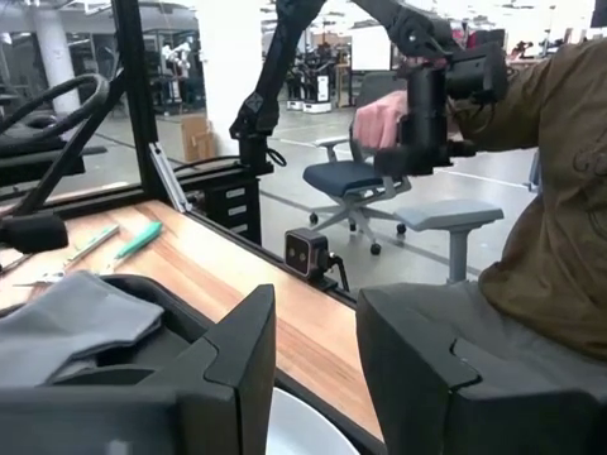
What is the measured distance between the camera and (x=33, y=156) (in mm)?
1015

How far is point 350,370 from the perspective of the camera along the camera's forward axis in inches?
13.56

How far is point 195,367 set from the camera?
0.063 metres

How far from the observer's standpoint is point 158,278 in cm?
51.6

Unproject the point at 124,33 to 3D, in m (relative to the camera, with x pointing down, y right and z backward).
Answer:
(-0.345, -0.318, -0.709)

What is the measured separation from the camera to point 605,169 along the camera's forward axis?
0.493 m

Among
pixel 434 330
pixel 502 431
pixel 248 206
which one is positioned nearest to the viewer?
pixel 502 431

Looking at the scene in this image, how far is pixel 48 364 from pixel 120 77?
1.921 ft

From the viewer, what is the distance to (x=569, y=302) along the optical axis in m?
0.543

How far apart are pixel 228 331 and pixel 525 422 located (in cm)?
5.0

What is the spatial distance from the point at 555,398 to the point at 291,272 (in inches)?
18.88

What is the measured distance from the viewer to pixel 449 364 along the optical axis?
66mm

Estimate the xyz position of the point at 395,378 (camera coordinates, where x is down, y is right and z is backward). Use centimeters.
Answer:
(2.9, 1.7, -7.9)

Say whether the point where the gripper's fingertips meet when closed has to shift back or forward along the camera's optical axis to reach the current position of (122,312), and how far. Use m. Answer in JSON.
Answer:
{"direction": "forward", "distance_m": 0.279}

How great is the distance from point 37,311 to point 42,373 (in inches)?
3.06

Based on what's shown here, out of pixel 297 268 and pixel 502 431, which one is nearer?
pixel 502 431

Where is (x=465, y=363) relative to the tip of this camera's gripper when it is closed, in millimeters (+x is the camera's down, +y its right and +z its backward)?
(1, 22, 43)

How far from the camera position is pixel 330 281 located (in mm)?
481

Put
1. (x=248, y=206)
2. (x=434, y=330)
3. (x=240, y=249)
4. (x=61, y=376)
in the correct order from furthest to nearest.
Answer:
(x=248, y=206) → (x=240, y=249) → (x=61, y=376) → (x=434, y=330)

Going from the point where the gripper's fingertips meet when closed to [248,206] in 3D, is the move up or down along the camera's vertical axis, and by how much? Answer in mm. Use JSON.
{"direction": "up", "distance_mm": 71}

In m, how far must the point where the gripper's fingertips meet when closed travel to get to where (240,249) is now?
0.492

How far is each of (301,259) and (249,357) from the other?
0.417 meters

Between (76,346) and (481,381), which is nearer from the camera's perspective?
(481,381)

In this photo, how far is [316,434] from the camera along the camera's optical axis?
254 millimetres

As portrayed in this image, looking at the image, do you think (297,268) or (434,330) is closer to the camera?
(434,330)

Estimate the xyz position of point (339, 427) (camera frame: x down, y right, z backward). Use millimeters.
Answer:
(131, 23, -268)

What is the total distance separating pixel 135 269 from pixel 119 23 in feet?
1.489
